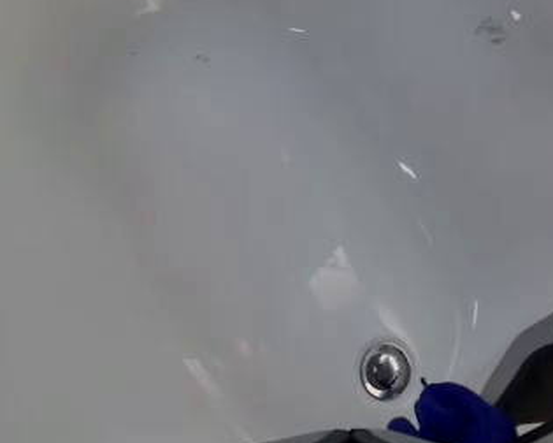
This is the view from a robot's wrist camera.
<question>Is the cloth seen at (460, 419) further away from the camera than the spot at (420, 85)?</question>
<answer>No</answer>
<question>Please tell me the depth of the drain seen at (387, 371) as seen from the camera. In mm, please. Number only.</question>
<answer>252</answer>
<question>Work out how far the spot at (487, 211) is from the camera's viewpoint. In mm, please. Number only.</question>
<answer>289</answer>
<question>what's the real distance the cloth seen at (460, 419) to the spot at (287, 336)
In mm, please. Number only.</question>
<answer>198</answer>
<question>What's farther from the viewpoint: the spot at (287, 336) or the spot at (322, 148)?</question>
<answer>spot at (322, 148)</answer>
